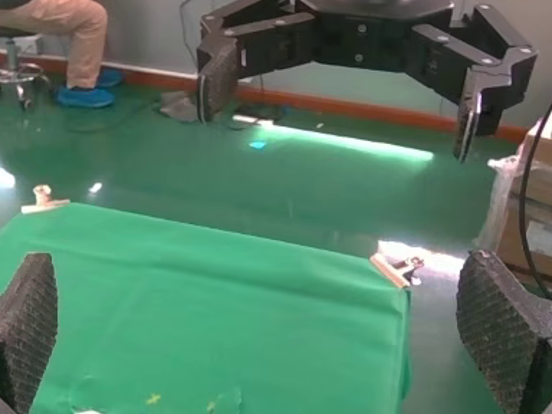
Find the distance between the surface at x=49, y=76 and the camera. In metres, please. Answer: 3.7 metres.
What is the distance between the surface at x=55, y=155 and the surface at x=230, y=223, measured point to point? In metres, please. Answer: 1.0 metres.
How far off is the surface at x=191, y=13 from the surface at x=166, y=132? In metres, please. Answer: 0.7 metres.
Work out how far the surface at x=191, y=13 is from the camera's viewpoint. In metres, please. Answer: 3.4 metres.
